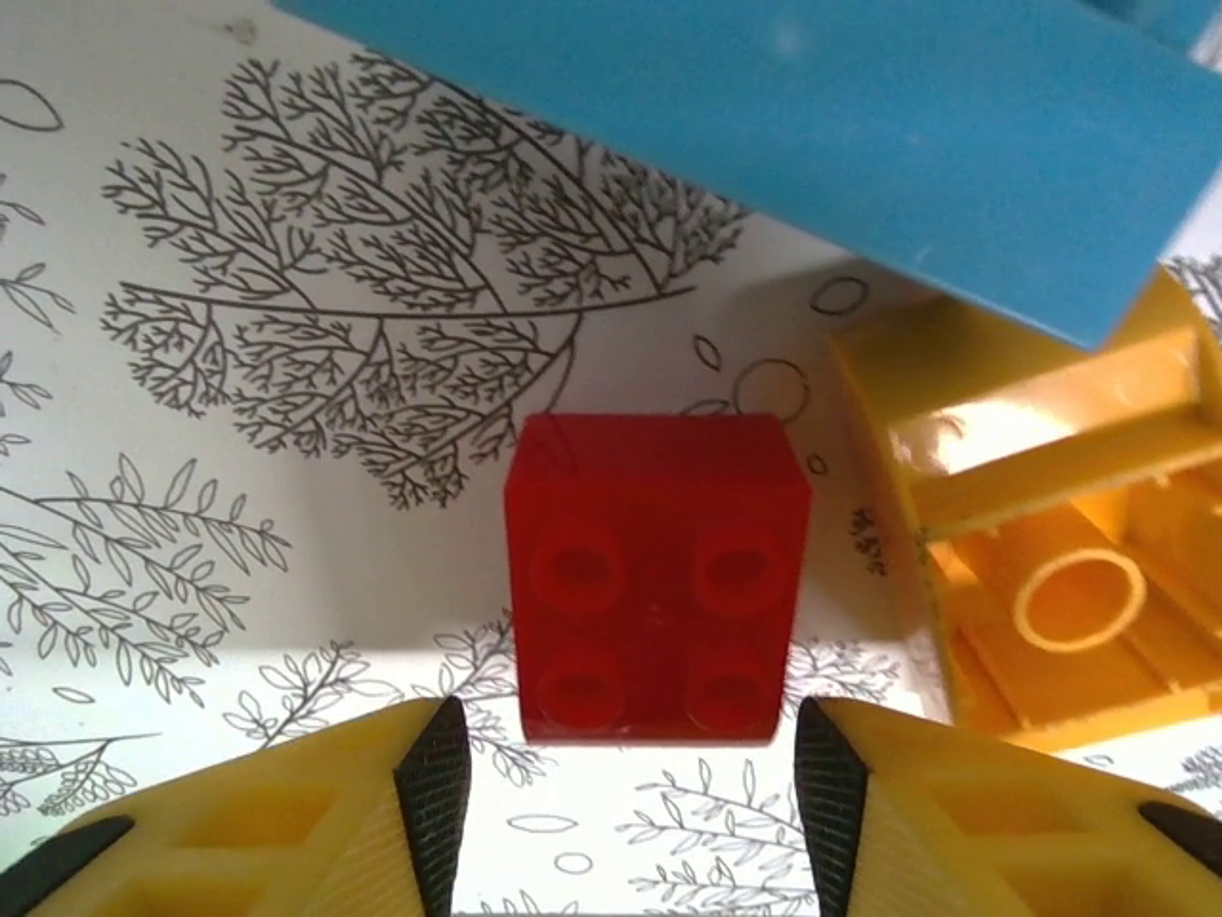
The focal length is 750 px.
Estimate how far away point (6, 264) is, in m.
0.085
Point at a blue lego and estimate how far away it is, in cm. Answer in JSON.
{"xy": [802, 134], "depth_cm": 5.0}
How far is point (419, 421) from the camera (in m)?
0.093
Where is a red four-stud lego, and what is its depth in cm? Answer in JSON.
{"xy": [653, 579], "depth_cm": 8.1}
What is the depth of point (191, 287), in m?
0.086
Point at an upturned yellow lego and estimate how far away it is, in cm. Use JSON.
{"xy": [1060, 554], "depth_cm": 7.5}
